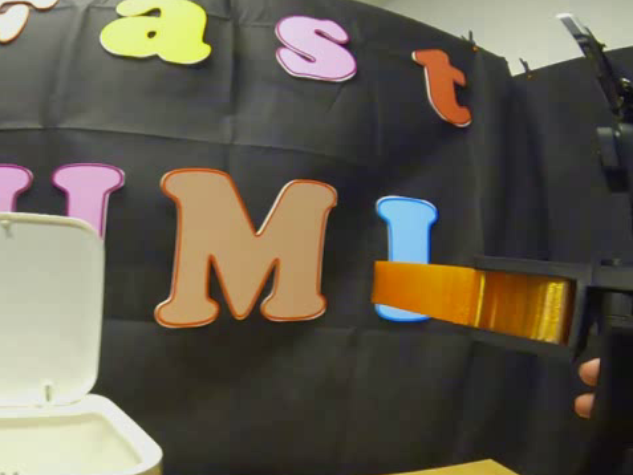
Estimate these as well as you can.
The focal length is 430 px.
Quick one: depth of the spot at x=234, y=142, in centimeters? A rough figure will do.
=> Approximately 77 cm.
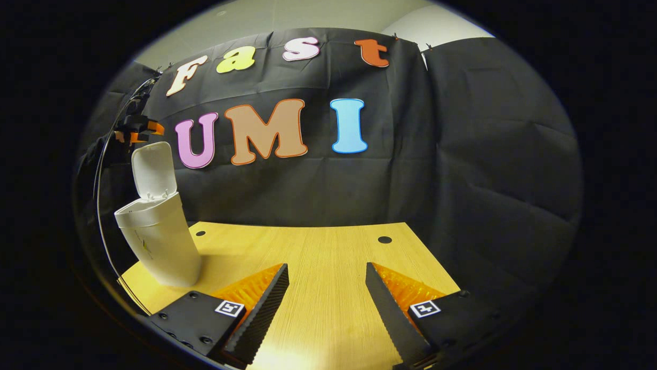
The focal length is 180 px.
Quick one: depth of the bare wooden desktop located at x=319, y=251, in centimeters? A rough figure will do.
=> Approximately 53 cm.
